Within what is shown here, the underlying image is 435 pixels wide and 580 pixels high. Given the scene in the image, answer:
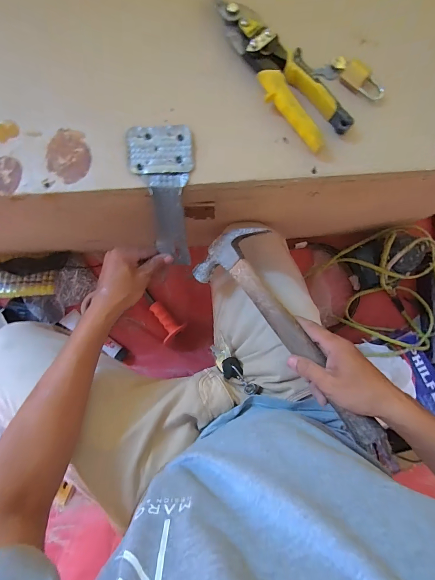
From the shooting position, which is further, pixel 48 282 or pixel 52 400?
pixel 48 282

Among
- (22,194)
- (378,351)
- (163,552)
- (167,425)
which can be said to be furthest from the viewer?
(378,351)

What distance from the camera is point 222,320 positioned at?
52.1 centimetres

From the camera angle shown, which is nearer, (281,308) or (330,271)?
(281,308)

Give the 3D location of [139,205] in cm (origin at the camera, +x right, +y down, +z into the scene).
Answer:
(-9.8, -10.6, 38.2)

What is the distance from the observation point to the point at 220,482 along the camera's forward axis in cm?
29.6

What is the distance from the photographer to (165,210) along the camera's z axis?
0.388 m

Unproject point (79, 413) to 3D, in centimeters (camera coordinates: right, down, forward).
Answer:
(-16.7, 14.9, 37.3)

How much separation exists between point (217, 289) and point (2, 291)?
1.632 ft

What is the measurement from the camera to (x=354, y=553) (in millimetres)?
180

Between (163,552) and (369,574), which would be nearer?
(369,574)

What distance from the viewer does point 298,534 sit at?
0.214 metres

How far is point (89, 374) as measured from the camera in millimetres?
387

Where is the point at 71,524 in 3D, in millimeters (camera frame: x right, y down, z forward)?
(-346, 557, 737)

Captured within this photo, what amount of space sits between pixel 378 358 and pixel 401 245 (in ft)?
0.824

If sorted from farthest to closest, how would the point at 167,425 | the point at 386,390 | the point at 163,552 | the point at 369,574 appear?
the point at 167,425 → the point at 386,390 → the point at 163,552 → the point at 369,574

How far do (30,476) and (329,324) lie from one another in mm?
623

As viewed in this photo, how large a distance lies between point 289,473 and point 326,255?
1.908ft

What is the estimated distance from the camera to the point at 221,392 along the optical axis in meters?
0.440

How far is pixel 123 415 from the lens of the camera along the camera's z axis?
434 mm

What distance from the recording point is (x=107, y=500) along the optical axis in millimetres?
384

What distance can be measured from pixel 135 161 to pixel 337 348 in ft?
1.075

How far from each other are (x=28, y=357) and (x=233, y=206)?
0.419m
